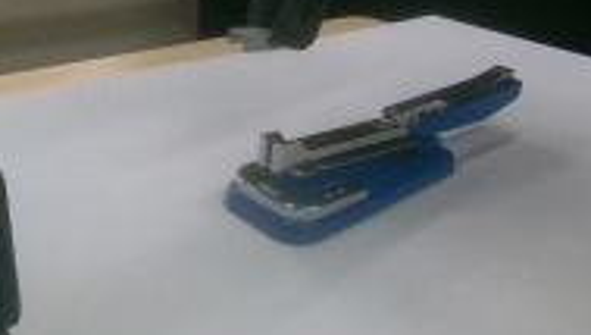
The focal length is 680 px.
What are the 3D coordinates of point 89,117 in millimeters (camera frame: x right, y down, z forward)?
(-127, -31, 411)

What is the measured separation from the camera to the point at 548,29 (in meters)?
0.81

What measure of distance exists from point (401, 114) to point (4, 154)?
21.6 cm

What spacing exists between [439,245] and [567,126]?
0.677 ft

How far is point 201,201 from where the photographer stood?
13.15 inches

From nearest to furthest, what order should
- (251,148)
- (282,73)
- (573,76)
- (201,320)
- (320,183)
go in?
(201,320)
(320,183)
(251,148)
(282,73)
(573,76)

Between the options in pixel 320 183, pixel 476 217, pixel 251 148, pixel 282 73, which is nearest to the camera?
pixel 320 183

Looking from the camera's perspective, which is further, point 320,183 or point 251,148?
point 251,148

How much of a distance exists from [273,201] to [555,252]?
133 mm

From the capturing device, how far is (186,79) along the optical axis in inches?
19.18

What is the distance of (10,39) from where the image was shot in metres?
1.20

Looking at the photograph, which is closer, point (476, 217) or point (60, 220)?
point (60, 220)

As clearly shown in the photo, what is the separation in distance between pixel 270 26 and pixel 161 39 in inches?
45.17

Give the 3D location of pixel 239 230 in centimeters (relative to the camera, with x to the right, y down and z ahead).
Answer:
(-2.6, 2.9, 31.4)

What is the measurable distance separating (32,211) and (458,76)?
36.0cm

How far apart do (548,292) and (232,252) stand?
135 millimetres

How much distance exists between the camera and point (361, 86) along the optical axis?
508 millimetres

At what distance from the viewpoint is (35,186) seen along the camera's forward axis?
1.084 feet

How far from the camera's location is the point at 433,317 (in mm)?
270

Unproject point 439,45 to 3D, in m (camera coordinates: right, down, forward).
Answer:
(0.131, -0.112, 0.626)

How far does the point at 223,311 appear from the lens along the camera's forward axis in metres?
0.26

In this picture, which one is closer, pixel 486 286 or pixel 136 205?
pixel 486 286

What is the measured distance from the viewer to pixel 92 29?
1.31m
